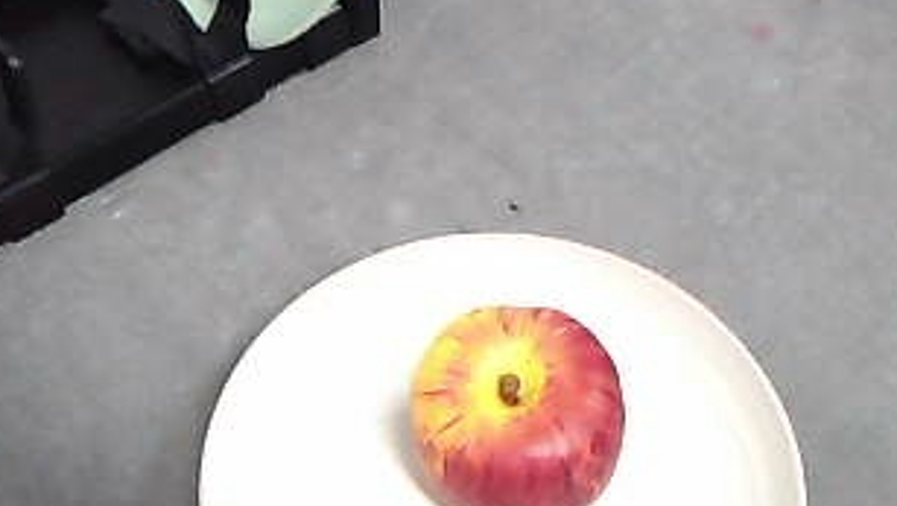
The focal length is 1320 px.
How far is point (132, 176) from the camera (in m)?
0.551
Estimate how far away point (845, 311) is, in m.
0.524
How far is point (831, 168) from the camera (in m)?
0.568
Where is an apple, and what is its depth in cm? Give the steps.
Location: (518, 413)
Opposite edges: (413, 418), (623, 418)
Size in the image = 623 - 413 = 210 px
Physical size ~ 6.9 cm
Depth = focal length * physical size / size in the image = 1320 * 6.9 / 210 = 43.4 cm
